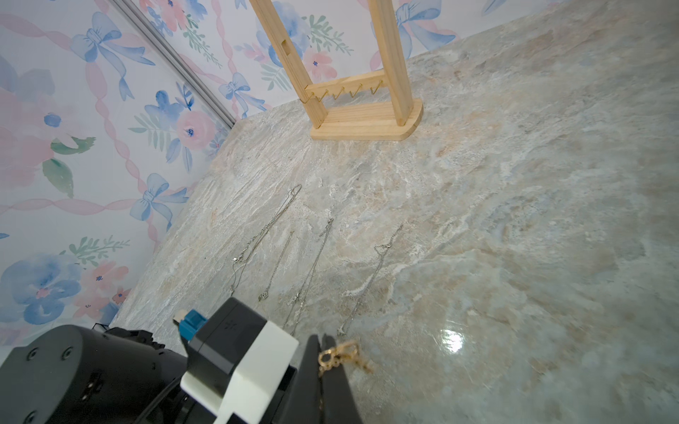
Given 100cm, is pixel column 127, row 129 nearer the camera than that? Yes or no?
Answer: Yes
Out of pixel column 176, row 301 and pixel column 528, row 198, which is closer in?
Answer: Pixel column 528, row 198
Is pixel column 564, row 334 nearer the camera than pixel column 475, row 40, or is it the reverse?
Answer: Pixel column 564, row 334
